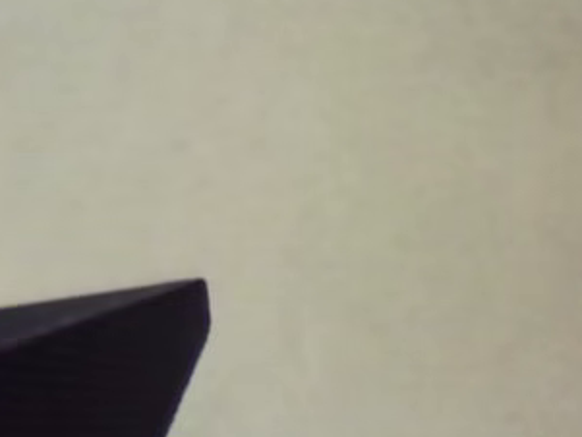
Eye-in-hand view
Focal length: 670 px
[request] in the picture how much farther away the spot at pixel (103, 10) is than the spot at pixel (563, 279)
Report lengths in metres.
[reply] approximately 0.103m
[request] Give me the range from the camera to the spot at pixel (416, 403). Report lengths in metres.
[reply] approximately 0.250m
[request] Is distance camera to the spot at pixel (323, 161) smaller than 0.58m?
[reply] yes
